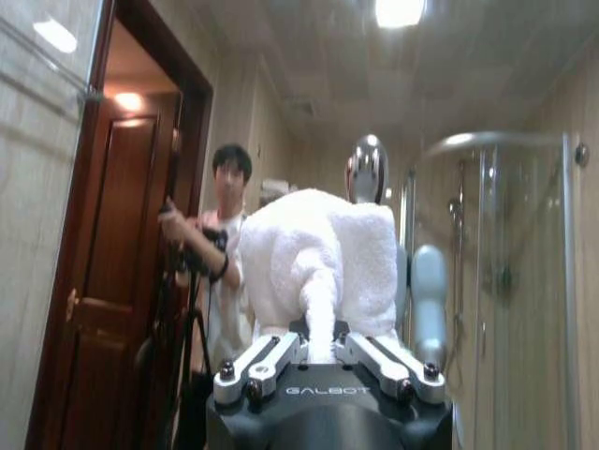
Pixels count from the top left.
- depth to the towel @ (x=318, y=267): 0.18 metres
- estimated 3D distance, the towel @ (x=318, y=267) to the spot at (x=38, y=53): 1.26 metres
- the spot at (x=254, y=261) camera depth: 0.21 metres
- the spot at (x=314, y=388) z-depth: 0.12 metres
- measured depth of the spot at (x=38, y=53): 0.98 metres
